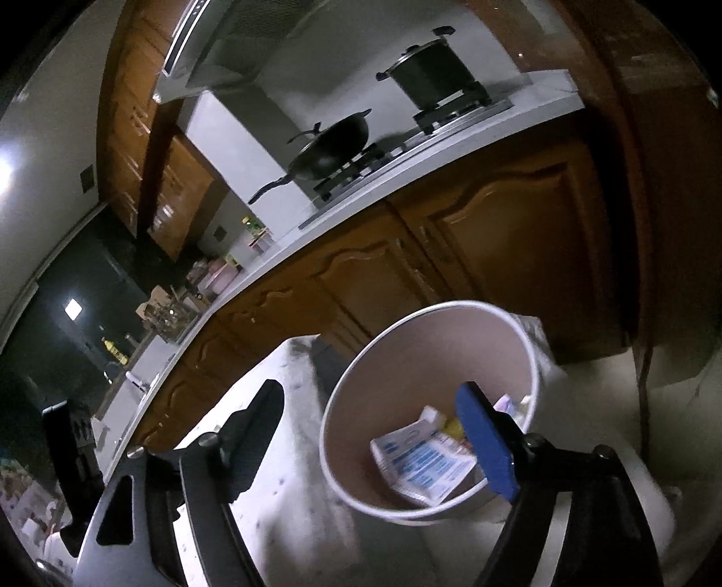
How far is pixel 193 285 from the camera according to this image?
178.3cm

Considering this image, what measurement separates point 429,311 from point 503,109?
0.455 metres

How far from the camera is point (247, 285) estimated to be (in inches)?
43.24

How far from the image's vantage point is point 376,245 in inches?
27.62

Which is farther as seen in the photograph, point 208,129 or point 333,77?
point 208,129

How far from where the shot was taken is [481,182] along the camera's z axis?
1.564 ft

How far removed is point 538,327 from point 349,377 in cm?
44.8

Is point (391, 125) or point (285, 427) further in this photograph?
point (391, 125)

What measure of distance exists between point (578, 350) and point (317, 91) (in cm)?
138.2

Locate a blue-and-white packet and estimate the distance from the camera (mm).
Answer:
[419, 460], 254 mm

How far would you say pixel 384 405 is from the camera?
1.012 ft

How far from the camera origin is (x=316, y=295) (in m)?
0.968

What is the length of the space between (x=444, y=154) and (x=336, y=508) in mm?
560

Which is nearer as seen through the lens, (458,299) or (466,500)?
(466,500)

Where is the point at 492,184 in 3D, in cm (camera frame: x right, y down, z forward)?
(24.8, -24.6, 46.8)

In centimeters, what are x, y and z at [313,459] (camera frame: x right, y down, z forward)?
(-6.2, 17.4, 28.3)

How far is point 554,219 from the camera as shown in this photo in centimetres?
45.4

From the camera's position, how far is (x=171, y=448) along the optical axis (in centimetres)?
113.2
